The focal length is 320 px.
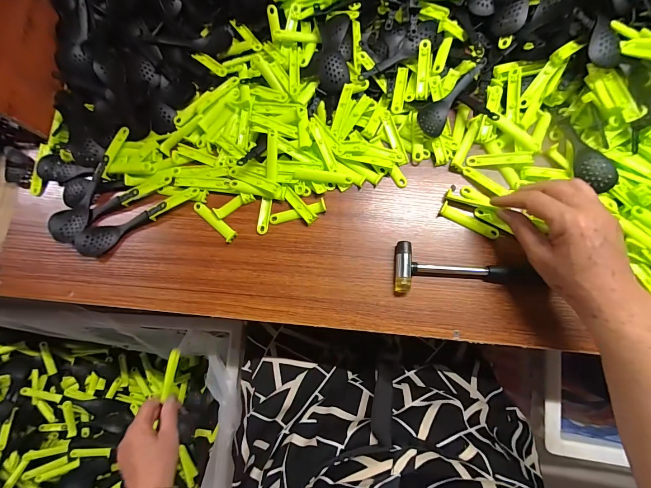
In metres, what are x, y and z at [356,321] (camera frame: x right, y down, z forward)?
(0.038, 0.095, 0.384)

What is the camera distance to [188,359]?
0.799 metres

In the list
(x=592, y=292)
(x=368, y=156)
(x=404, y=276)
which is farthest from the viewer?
(x=368, y=156)

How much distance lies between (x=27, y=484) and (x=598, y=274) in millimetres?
1068

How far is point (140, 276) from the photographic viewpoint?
0.421 metres

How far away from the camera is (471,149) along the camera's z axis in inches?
16.77

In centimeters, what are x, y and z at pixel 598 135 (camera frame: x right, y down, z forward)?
(33.0, -13.1, 38.1)

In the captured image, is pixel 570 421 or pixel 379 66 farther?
pixel 570 421

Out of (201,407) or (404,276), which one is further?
(201,407)

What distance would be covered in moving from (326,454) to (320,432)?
33 millimetres

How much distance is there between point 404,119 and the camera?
0.425 m

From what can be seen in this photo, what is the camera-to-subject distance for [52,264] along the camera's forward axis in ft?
1.429

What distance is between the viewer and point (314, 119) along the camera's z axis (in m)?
0.435

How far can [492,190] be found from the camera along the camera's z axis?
1.308 feet

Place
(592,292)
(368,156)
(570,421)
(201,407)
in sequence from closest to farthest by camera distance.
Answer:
(592,292) < (368,156) < (570,421) < (201,407)

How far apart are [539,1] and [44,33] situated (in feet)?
2.229

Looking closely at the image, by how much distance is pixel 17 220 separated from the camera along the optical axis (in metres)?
0.458

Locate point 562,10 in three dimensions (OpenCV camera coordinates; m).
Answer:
(0.290, -0.286, 0.386)

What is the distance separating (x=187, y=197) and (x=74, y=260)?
0.178 m

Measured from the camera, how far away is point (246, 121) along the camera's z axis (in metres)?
0.435

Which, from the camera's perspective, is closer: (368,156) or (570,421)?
(368,156)

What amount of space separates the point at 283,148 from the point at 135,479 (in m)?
0.477

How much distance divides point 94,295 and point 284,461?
32.8 centimetres
